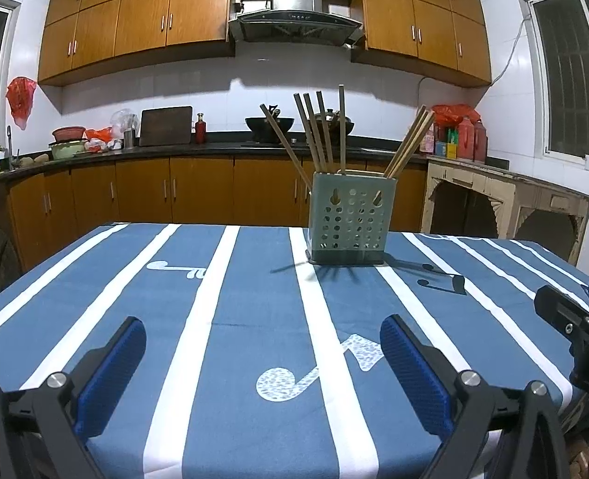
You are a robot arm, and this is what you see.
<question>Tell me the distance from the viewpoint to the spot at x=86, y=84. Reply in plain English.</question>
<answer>172 centimetres or so.</answer>
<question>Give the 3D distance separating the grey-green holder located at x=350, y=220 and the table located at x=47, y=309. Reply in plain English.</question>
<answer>46 centimetres</answer>
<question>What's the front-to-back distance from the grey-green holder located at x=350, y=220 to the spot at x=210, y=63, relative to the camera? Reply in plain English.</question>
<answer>Roughly 138 centimetres.</answer>
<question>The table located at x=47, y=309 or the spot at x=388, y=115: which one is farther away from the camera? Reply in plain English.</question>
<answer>Looks like the spot at x=388, y=115.</answer>
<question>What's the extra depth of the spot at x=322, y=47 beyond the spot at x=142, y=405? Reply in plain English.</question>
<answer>Approximately 167 centimetres.</answer>
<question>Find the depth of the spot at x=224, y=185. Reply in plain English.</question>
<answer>Roughly 159 centimetres.</answer>
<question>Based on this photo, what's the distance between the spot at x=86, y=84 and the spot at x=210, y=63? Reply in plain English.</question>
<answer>It's about 117 centimetres.</answer>
